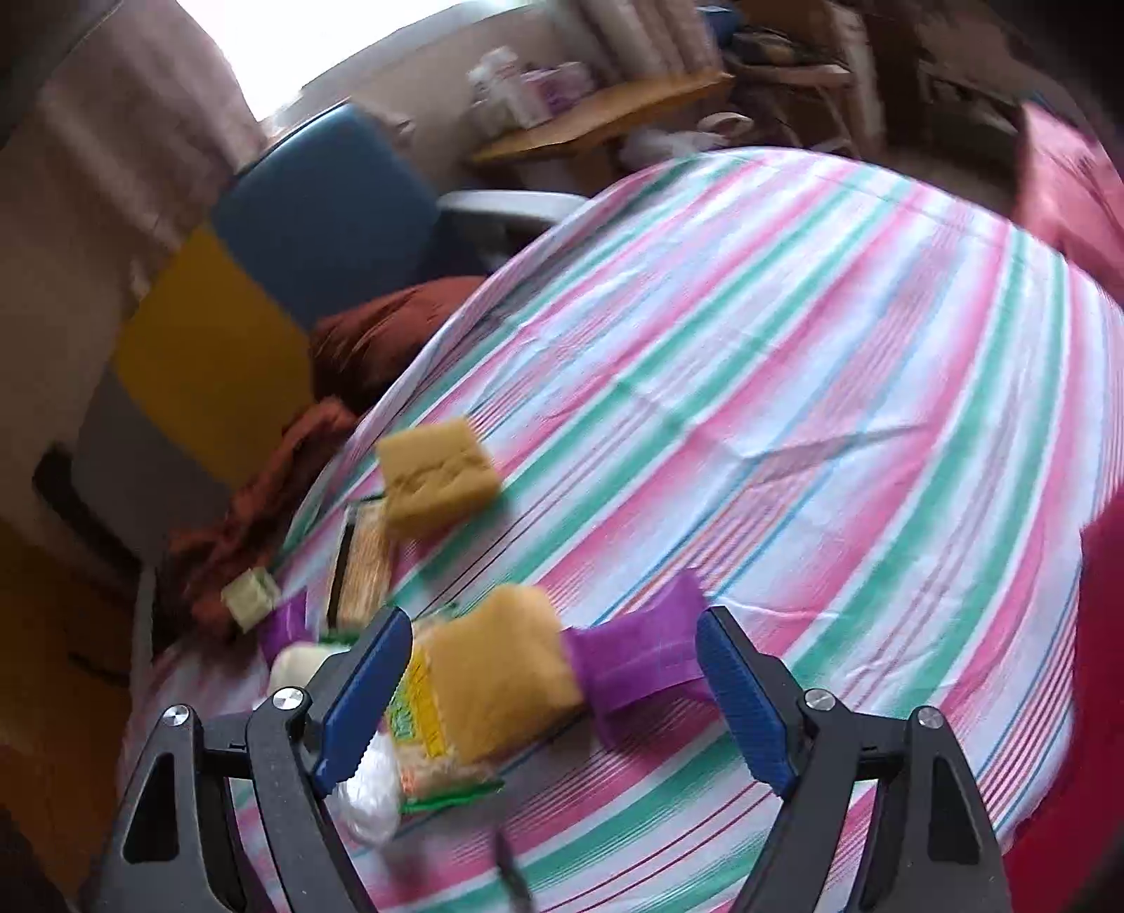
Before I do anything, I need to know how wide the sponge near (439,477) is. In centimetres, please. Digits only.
6.6

